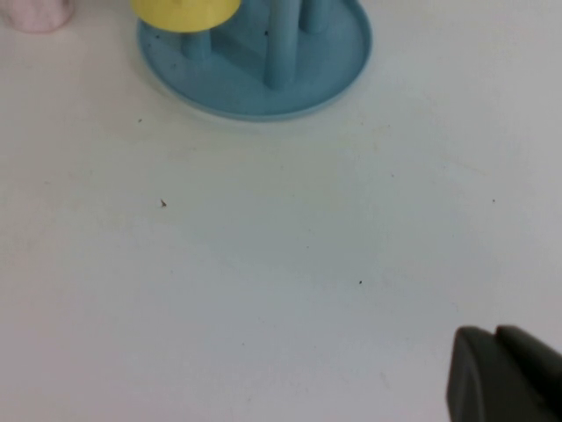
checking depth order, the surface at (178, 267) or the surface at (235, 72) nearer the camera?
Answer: surface at (178, 267)
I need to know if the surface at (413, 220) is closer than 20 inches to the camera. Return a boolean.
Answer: True
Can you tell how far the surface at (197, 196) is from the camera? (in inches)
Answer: 14.2
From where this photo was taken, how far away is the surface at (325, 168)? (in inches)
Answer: 14.9
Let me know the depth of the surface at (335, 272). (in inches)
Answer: 13.4
